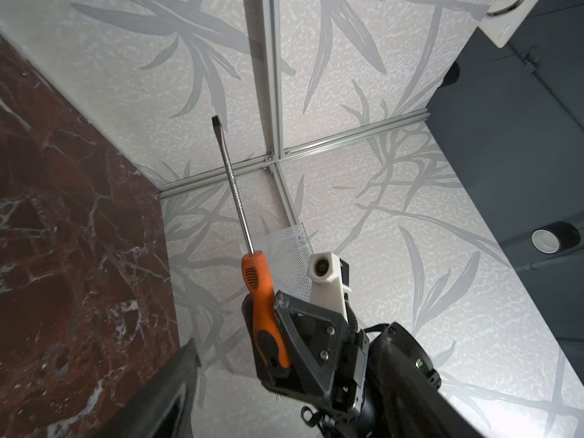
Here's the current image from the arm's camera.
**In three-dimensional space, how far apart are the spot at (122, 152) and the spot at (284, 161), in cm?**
46.7 cm.

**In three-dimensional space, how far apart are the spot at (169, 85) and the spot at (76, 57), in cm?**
14.9 cm.

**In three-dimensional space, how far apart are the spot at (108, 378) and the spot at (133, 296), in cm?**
14.0 cm.

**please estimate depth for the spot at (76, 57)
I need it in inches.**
16.2 in.

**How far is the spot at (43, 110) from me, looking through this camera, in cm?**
36.1 cm.

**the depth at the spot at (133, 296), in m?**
0.456 m.

